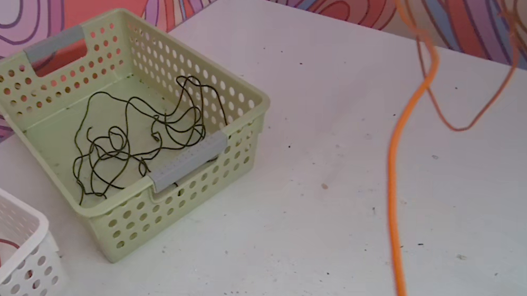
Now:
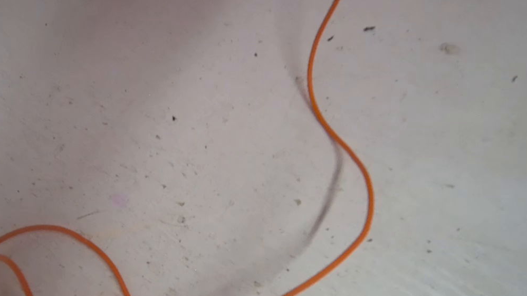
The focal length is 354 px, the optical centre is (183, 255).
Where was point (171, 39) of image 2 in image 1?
[324, 239]
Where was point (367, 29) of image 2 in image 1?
[419, 244]
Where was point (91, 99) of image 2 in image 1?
[288, 261]
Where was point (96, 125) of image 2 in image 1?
[291, 272]
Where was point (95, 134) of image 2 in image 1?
[291, 276]
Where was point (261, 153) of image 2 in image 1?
[371, 293]
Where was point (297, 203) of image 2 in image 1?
out of view
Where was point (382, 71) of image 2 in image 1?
[428, 263]
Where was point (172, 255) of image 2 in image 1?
out of view
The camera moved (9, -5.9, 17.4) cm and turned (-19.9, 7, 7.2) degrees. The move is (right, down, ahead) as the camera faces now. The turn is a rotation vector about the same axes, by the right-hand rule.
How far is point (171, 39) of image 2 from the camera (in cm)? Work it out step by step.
Same point in image 1: (324, 239)
Lens distortion: small, but non-square pixels can throw off triangulation
Depth ≈ 15.6 cm
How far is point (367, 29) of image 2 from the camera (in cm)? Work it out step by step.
Same point in image 1: (419, 244)
Lens distortion: small, but non-square pixels can throw off triangulation
Depth ≈ 15.2 cm
